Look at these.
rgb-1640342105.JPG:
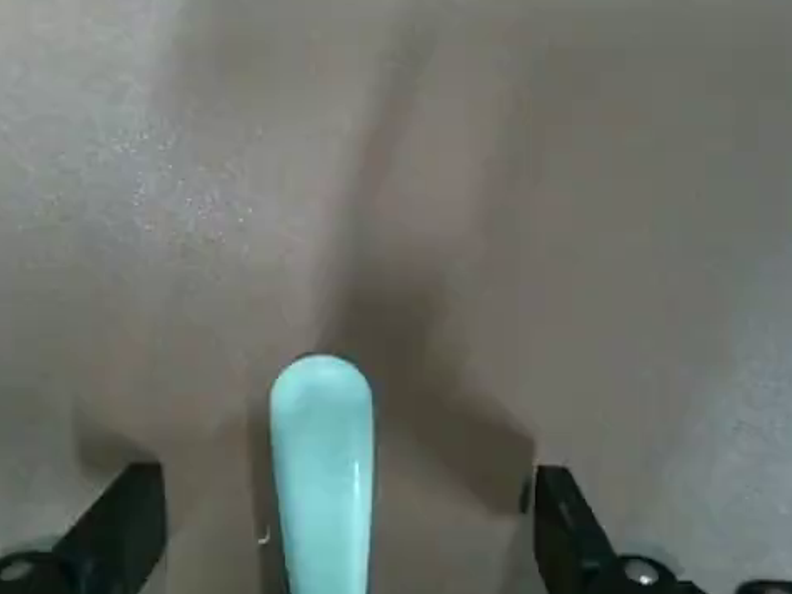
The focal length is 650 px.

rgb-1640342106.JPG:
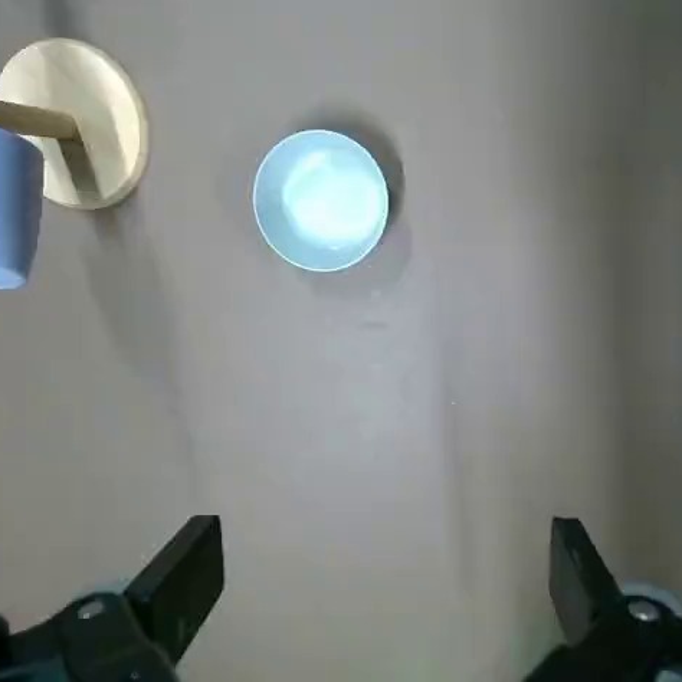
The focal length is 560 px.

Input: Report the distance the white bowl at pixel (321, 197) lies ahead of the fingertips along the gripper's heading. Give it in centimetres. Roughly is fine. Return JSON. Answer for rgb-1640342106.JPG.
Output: {"estimate_cm": 38}
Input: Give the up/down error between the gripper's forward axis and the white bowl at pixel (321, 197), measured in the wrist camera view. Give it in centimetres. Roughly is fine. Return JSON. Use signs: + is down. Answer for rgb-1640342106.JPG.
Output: {"down_cm": -14}
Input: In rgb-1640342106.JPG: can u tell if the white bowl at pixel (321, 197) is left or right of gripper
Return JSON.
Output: {"estimate": "left"}
